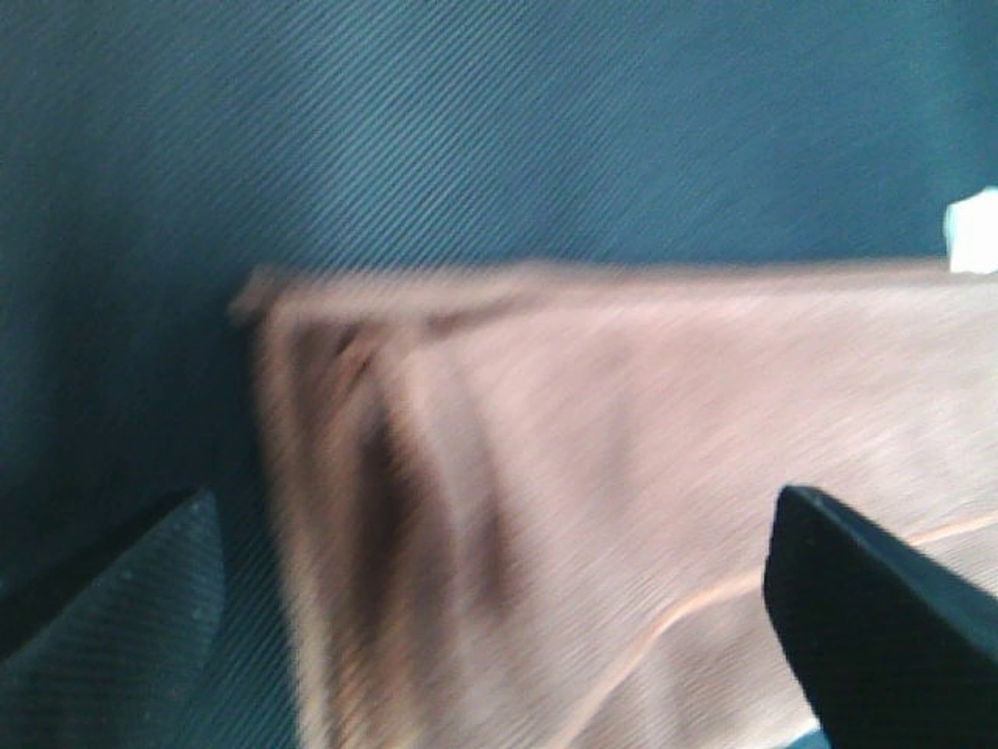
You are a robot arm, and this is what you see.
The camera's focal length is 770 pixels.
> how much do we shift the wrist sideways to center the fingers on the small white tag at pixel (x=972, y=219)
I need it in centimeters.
right: 16.4 cm
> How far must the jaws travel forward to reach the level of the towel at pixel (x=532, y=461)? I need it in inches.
1.9 in
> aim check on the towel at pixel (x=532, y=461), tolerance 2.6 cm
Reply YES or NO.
YES
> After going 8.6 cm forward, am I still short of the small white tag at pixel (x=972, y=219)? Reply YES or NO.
YES
